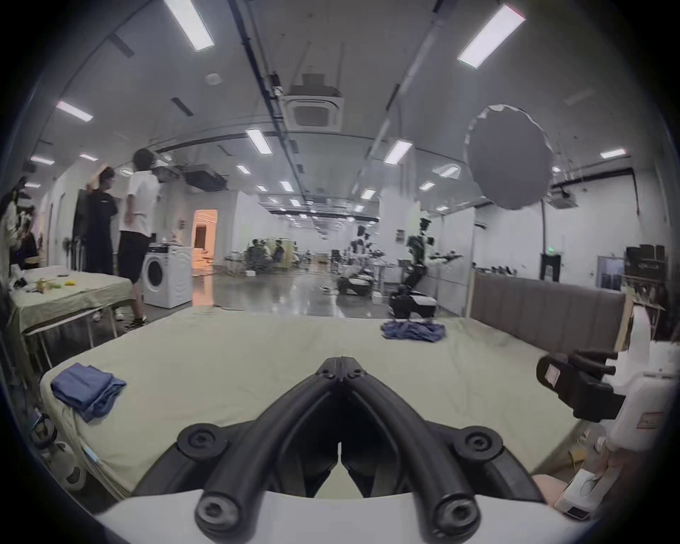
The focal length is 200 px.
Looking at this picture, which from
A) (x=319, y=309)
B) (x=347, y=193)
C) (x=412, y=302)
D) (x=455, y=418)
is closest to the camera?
(x=455, y=418)

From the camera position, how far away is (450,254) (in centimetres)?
270.4

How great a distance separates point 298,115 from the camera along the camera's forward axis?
2794 millimetres

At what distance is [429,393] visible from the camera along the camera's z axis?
0.481 metres

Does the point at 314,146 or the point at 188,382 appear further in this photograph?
the point at 314,146

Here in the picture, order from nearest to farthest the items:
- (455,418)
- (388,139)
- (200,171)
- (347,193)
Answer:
(455,418)
(200,171)
(388,139)
(347,193)

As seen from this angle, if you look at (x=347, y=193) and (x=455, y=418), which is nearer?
(x=455, y=418)

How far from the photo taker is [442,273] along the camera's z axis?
3.529m

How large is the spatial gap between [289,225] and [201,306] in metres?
7.476

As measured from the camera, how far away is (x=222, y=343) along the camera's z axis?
686 mm

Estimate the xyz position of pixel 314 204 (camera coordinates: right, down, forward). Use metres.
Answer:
(-1.144, -3.066, 8.664)

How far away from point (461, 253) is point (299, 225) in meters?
6.684

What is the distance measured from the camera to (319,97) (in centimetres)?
235.5

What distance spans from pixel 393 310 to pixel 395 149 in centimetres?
369.6

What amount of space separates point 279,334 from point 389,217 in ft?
20.876

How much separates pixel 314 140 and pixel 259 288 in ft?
19.221

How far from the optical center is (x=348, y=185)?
885.2 cm

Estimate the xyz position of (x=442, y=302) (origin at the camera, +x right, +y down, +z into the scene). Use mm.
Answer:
(1936, 564, 3457)

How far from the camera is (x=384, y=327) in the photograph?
3.385ft

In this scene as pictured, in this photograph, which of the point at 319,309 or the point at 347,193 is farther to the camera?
the point at 347,193

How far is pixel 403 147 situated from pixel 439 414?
194.27 inches

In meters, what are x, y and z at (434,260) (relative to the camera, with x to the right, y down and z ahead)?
(1.355, -0.186, 2.691)

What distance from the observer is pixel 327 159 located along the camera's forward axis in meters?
7.747
